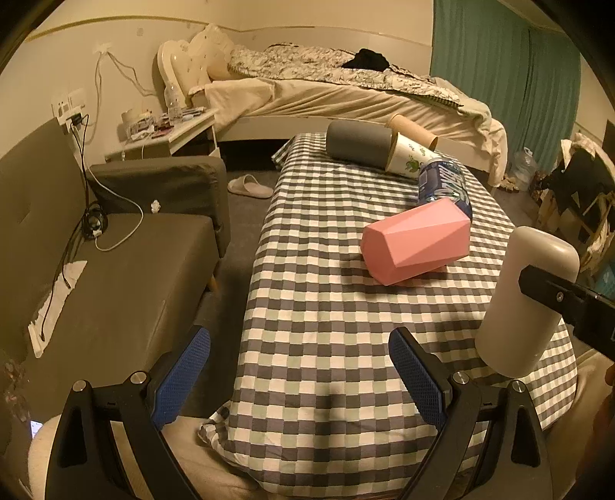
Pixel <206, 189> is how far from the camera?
It's 57.6 cm away.
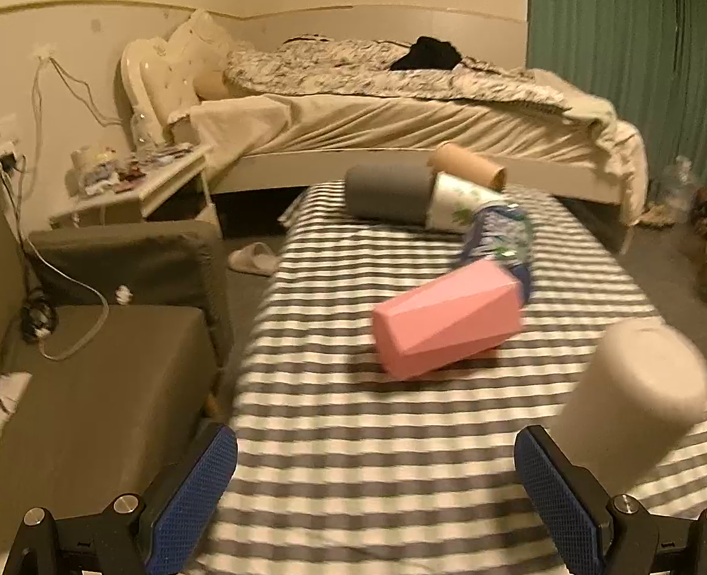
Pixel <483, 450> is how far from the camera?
It's 19.5 cm away.
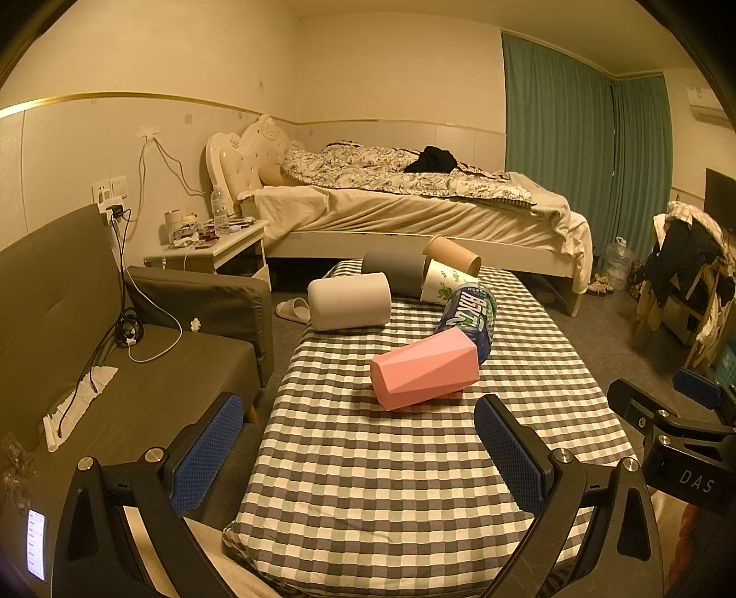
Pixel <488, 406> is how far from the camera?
It's 9.7 cm away.
